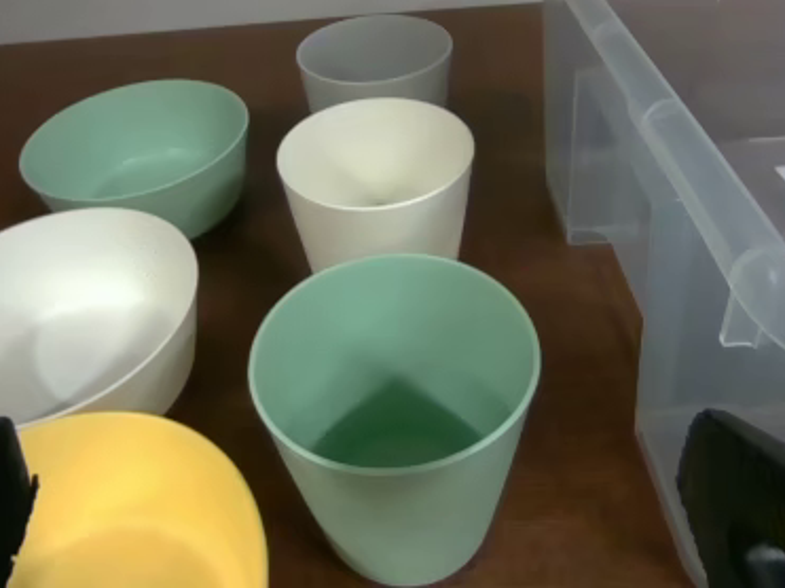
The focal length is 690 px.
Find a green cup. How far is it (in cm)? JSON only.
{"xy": [394, 347], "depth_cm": 23.2}
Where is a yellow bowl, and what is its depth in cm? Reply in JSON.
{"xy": [144, 521], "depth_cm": 23.3}
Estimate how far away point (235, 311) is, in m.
0.320
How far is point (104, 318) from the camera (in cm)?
31.6
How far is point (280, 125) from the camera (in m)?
0.453
